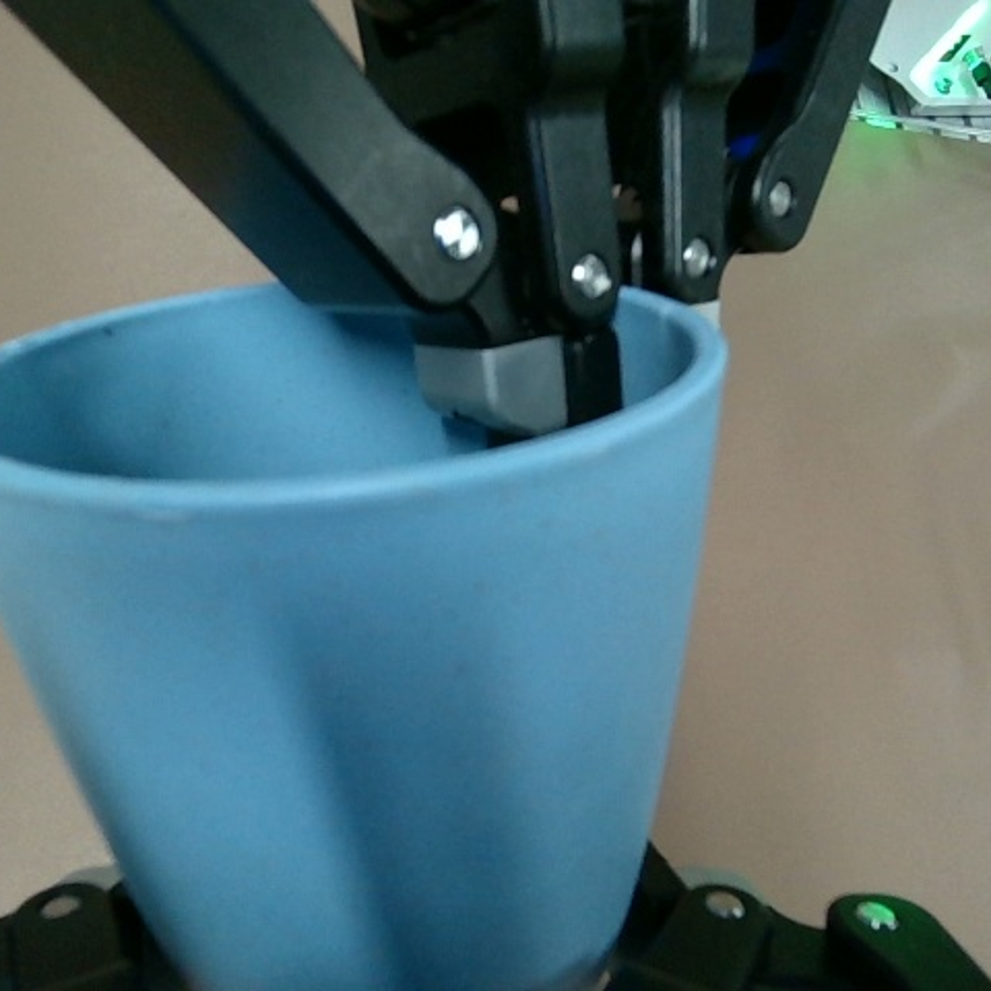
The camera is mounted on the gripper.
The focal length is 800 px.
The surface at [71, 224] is 0.0 cm above the table.
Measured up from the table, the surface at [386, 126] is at 41.4 cm.
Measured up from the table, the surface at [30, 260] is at 0.0 cm.
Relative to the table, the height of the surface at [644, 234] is 39.3 cm.
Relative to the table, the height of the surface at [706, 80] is 40.6 cm.
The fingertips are 29.7 cm off the table.
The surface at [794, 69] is 40.0 cm above the table.
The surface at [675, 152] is 40.1 cm above the table.
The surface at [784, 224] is 38.9 cm above the table.
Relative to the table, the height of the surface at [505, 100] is 40.9 cm.
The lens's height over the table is 47.1 cm.
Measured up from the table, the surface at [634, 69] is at 40.4 cm.
